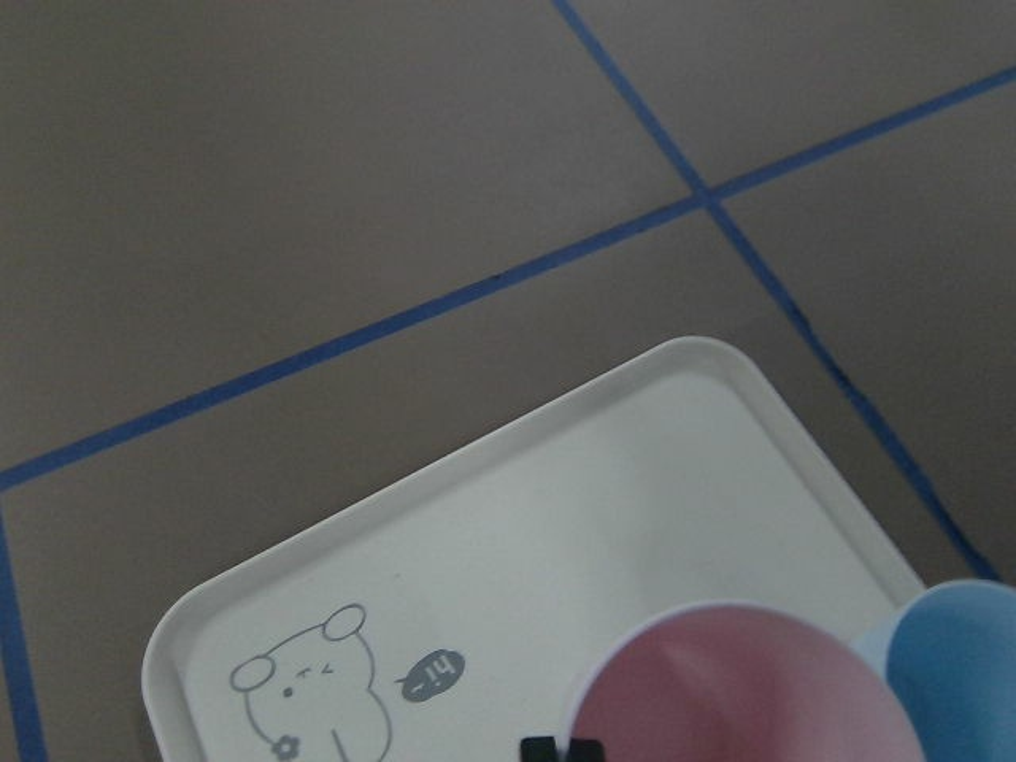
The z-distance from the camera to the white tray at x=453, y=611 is 13.5 inches.
